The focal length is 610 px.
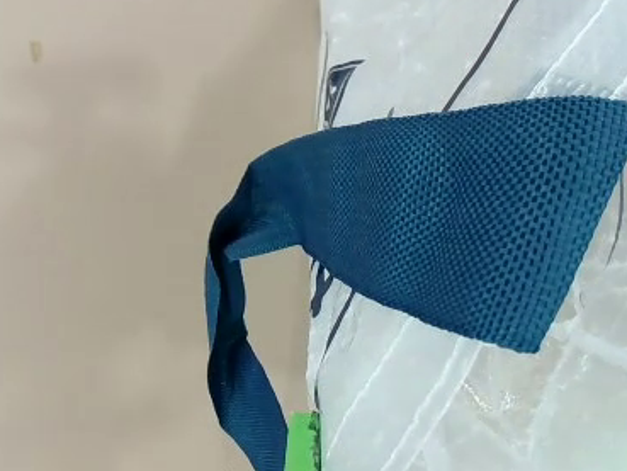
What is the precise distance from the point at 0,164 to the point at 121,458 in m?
0.204

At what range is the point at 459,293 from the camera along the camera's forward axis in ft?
0.294

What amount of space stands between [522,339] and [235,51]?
30.5 centimetres

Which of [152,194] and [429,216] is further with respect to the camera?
[152,194]

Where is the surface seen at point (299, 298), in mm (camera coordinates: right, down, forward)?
(-9, 38, 373)

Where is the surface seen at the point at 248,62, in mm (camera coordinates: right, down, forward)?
(-39, -103, 354)

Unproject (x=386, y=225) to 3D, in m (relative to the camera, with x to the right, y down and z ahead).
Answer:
(0.012, -0.002, 0.101)

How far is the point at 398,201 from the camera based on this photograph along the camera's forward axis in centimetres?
9.9

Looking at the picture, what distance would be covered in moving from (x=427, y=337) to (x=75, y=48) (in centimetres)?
31.0

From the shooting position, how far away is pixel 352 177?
10.8cm

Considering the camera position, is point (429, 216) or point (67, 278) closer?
point (429, 216)

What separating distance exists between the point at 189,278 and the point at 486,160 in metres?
0.301

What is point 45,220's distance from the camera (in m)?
0.344

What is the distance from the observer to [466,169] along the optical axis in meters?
0.089

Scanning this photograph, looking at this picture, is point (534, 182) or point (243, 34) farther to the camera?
point (243, 34)

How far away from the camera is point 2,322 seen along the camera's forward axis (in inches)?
13.67

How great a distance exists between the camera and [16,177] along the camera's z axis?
33.7cm

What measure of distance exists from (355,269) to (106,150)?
0.908ft

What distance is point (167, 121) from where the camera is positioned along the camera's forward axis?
1.150 feet

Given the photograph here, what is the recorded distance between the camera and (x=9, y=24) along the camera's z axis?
12.63 inches

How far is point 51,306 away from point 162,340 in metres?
0.073
